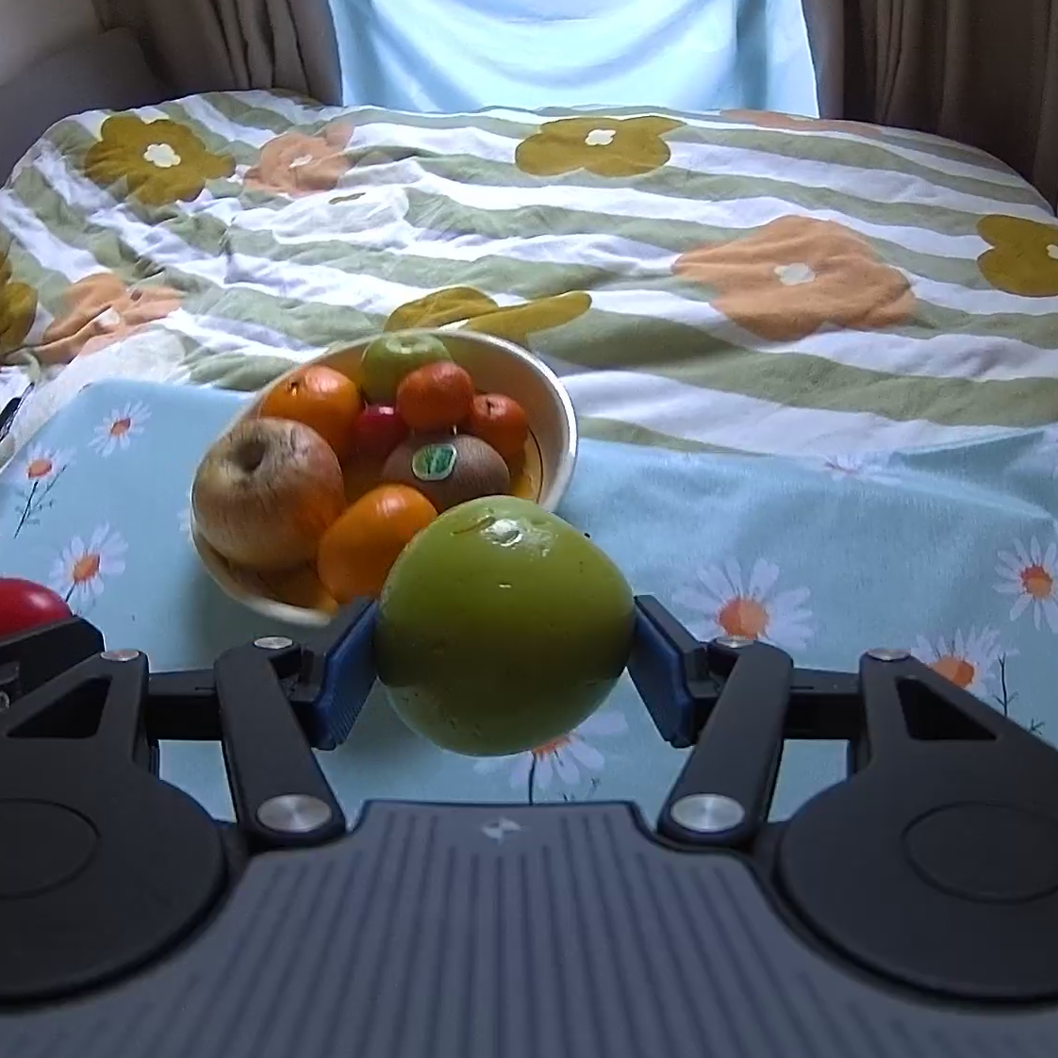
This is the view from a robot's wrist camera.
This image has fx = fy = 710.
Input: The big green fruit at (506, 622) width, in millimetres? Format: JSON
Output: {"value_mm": 46}
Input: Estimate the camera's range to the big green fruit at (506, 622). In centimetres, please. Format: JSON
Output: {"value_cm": 11.5}
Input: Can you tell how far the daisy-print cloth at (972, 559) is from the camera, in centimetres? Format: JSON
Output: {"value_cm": 27.6}
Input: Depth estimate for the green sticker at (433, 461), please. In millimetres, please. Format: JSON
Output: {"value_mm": 322}
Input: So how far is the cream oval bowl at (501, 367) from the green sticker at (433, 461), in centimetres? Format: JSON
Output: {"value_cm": 9.0}
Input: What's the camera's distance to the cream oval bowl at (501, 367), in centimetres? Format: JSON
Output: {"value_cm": 38.9}
